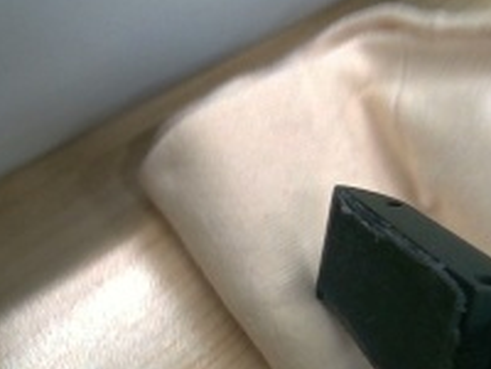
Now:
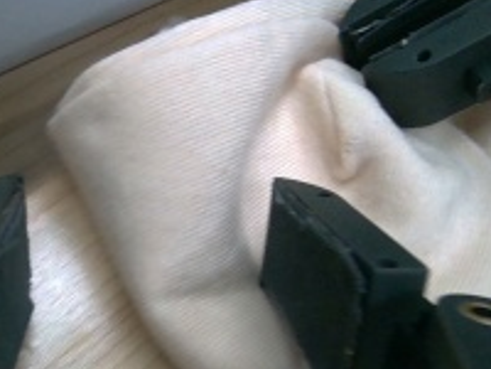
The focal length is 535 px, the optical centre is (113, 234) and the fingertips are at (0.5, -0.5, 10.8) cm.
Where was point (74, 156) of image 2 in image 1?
[161, 199]
